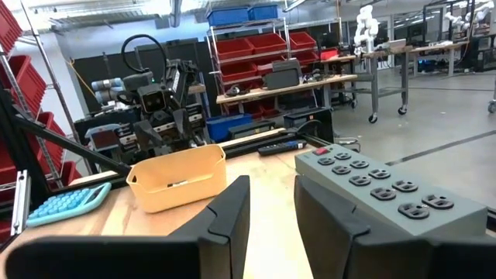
Getting the fingertips onto the yellow bin seen at x=184, y=186 requires moving 0.138 metres left, 0.201 metres down and 0.333 metres forward.
